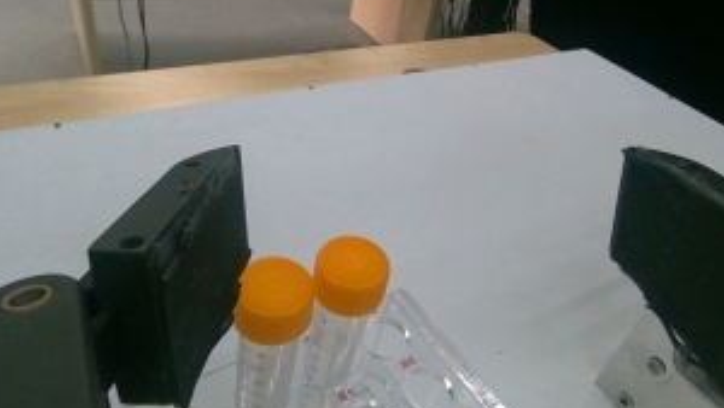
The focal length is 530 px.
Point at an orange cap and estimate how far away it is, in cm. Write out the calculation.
Location: (276, 300)
Opposite edges: (273, 257), (273, 344)
Apparent span = 344 − 257 = 87 px
Physical span ≈ 2.2 cm
Depth = focal length × physical span ÷ apparent span = 530 × 2.2 ÷ 87 = 13.4 cm
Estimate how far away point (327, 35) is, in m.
2.295
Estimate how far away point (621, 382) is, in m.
0.254
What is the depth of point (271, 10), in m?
2.407
